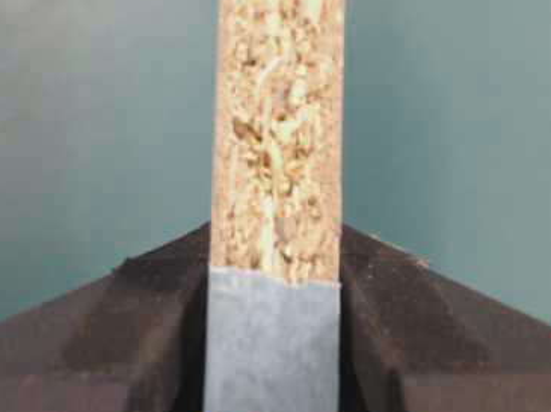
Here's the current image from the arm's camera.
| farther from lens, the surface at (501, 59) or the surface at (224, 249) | the surface at (501, 59) |
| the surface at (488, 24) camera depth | 0.263 m |
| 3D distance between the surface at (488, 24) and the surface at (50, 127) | 0.120 m |
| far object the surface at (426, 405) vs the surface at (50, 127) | the surface at (50, 127) |
